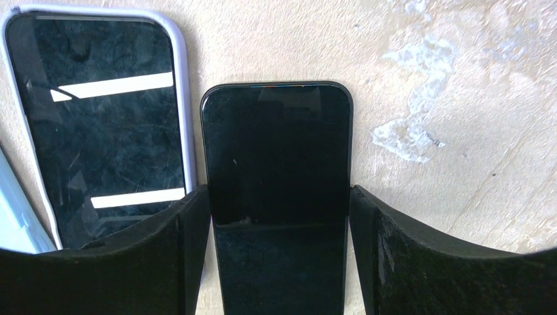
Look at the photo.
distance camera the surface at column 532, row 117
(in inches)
5.4in.

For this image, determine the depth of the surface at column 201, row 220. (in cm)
12.6cm.

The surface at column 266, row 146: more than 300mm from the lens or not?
No.

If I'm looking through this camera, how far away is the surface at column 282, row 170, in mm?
139mm.

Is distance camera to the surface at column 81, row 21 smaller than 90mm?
No.

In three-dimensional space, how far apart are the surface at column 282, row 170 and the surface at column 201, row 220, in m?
0.044m.

